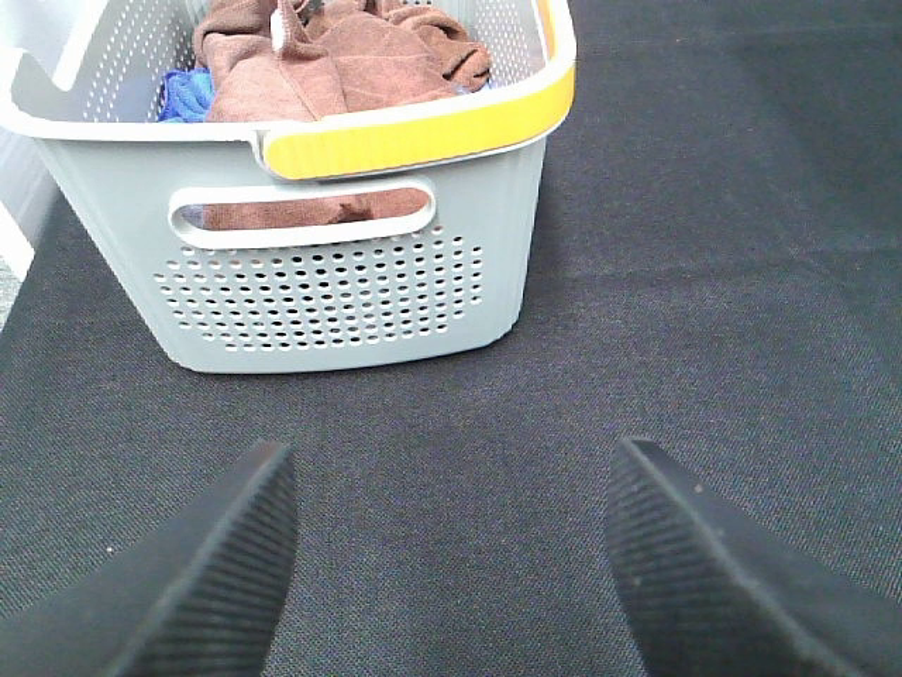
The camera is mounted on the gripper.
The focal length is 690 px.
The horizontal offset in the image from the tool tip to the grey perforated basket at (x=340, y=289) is fifty-four millimetres left.
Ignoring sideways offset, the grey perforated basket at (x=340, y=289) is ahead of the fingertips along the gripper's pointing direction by two hundred forty-nine millimetres.
